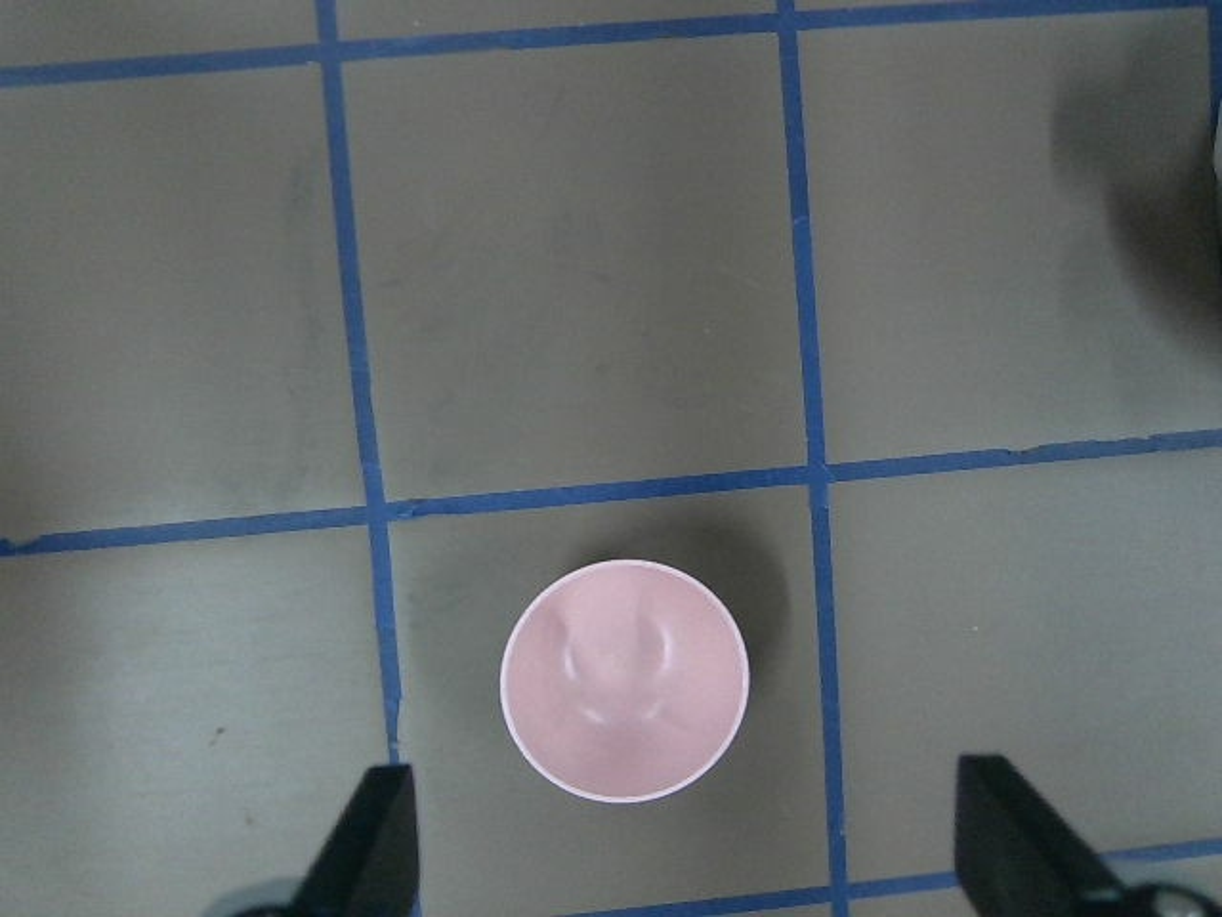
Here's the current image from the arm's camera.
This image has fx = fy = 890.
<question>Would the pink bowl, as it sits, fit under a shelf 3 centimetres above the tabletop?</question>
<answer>No</answer>
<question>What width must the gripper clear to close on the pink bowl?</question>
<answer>~12.0 centimetres</answer>
